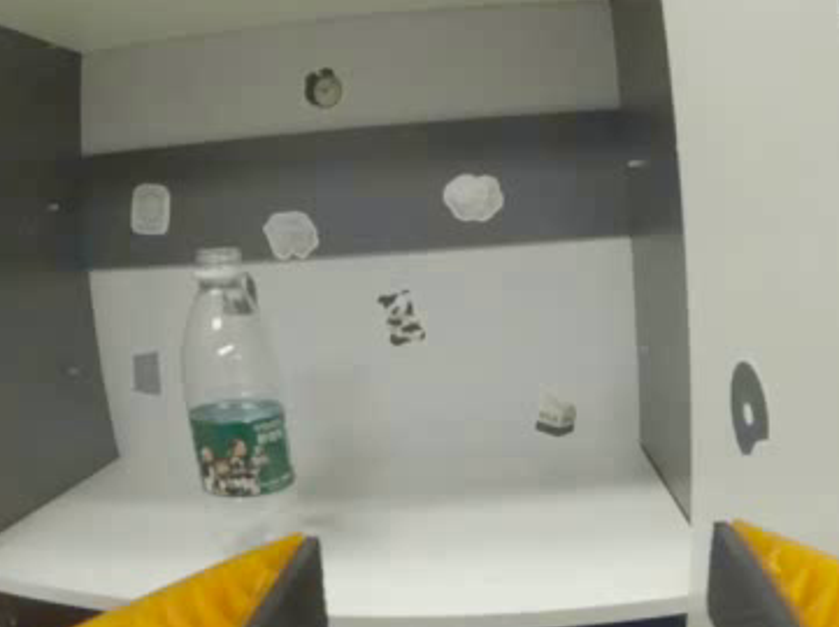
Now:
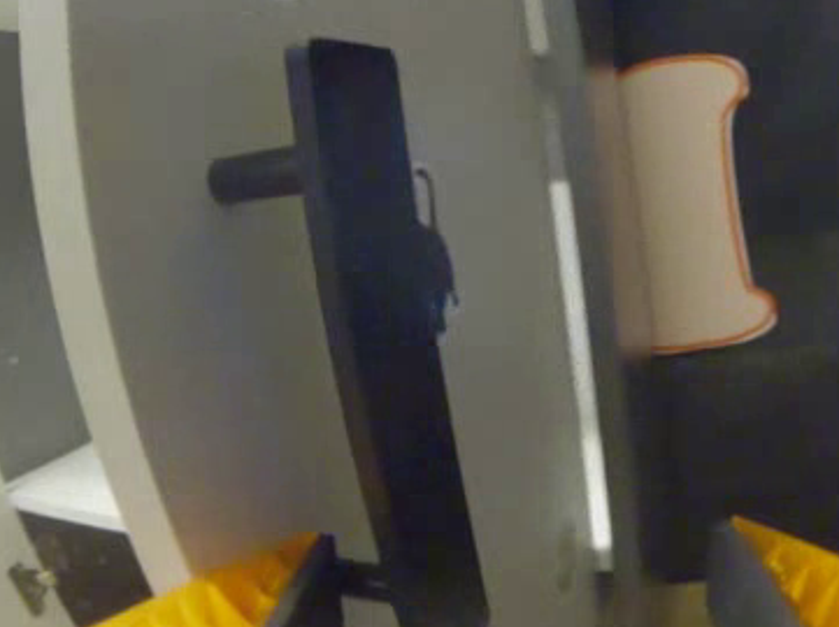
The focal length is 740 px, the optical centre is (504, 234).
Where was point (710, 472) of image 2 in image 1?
hidden
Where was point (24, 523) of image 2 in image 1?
out of view
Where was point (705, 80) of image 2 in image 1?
hidden
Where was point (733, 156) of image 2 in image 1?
hidden
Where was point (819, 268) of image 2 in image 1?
hidden
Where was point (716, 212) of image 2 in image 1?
hidden
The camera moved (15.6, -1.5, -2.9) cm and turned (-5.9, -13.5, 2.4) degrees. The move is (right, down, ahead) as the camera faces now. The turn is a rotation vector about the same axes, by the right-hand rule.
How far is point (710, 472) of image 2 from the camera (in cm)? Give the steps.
In image 1: hidden, so can't triangulate
Depth ≈ 68.1 cm
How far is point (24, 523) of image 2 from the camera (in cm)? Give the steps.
In image 1: out of view, so can't triangulate
Depth ≈ 49.6 cm
